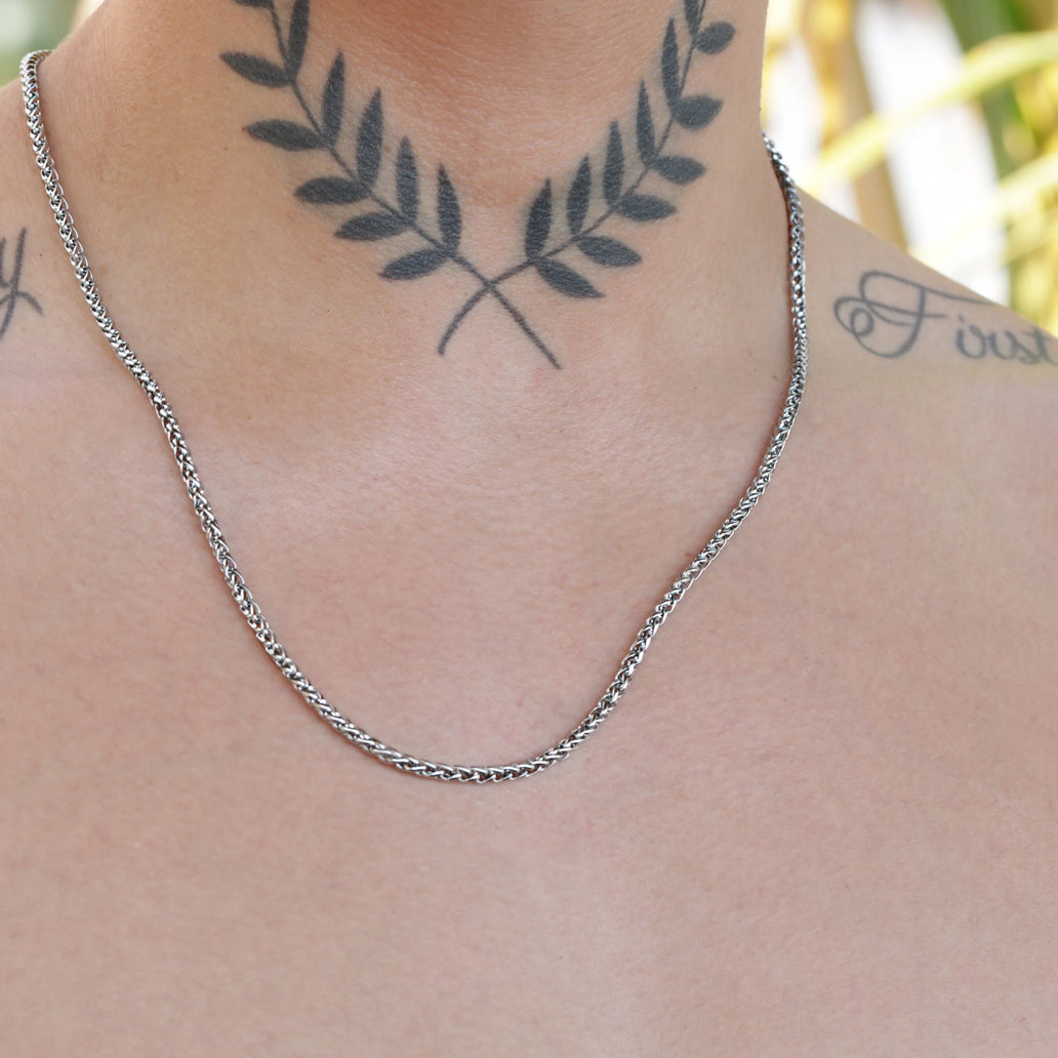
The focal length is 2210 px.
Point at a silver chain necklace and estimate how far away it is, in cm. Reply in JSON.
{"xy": [235, 573], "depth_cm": 42.2}
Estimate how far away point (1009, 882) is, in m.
0.42
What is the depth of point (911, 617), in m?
0.45
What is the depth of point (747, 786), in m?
0.42
